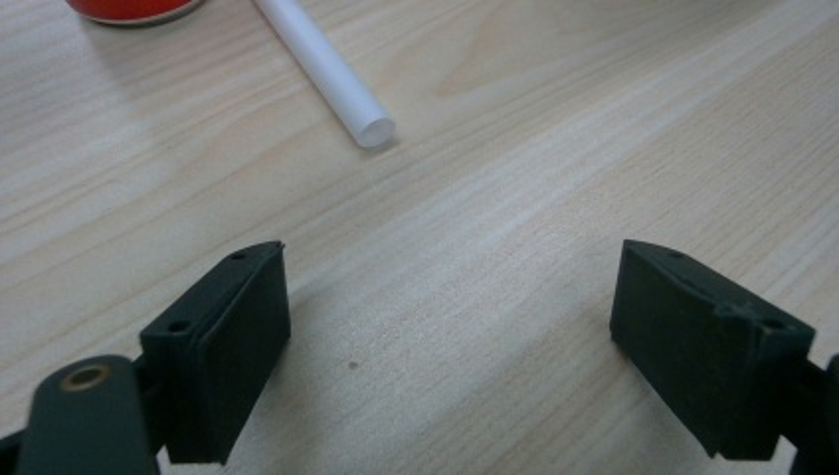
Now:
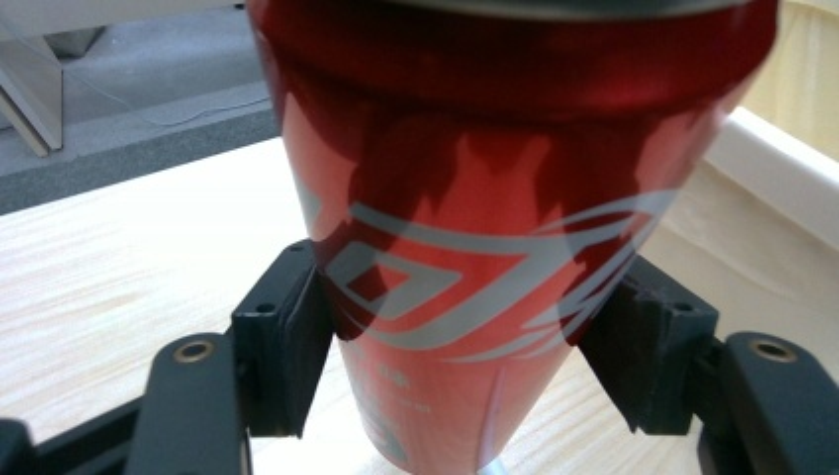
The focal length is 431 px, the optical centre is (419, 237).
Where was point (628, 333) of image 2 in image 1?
on the gripper
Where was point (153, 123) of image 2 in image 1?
out of view
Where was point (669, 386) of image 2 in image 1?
on the gripper
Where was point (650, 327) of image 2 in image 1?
on the gripper
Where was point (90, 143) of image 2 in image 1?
out of view
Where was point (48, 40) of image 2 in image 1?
out of view
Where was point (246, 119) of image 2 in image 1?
out of view
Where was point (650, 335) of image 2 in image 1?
on the gripper
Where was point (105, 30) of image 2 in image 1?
out of view
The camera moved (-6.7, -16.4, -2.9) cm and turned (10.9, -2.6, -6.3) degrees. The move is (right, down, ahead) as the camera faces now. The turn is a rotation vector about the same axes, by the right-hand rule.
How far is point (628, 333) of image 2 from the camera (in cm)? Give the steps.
In image 1: it moves with the camera, so can't triangulate
Estimated depth ≈ 7.9 cm
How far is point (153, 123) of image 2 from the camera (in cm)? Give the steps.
In image 1: out of view, so can't triangulate
Estimated depth ≈ 142.0 cm
